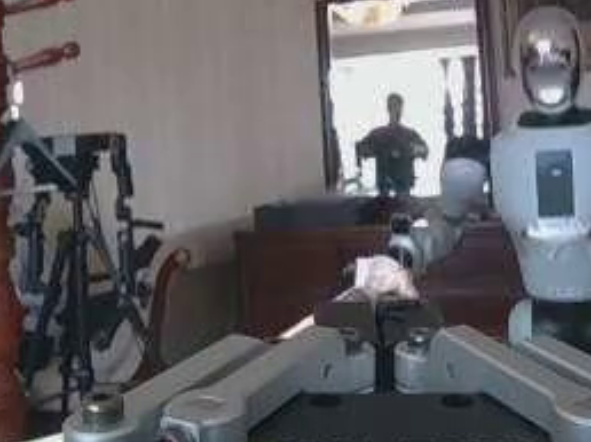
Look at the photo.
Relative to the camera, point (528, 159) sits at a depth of 1.9 m.
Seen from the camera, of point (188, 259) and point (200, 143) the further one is point (200, 143).
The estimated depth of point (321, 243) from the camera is 3.3 m.
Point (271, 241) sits 3.3 m from the camera.
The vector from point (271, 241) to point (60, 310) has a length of 1.1 m.
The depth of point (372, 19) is 3.6 m.
